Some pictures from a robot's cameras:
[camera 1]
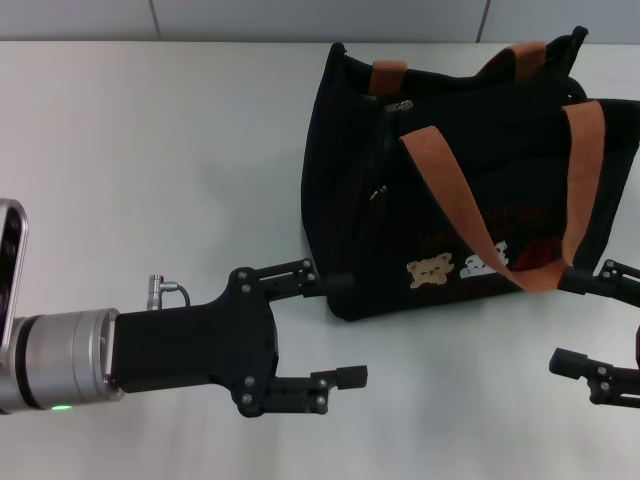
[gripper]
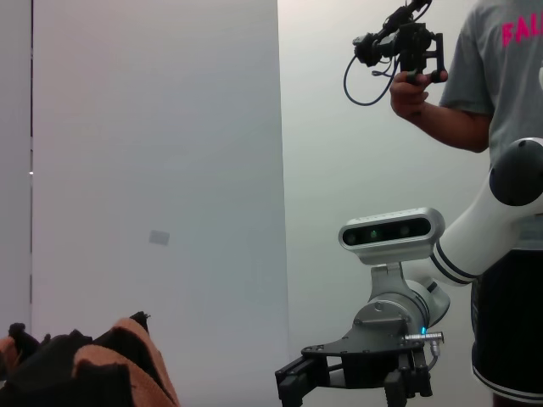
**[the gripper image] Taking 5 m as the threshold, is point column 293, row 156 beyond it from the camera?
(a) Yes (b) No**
(b)

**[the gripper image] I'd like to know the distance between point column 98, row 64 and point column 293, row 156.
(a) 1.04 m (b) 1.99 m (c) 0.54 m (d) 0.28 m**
(a)

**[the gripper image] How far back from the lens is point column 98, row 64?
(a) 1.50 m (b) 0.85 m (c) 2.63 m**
(b)

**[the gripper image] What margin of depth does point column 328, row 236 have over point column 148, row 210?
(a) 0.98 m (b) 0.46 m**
(a)

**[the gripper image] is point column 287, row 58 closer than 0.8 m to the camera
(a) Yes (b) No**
(b)

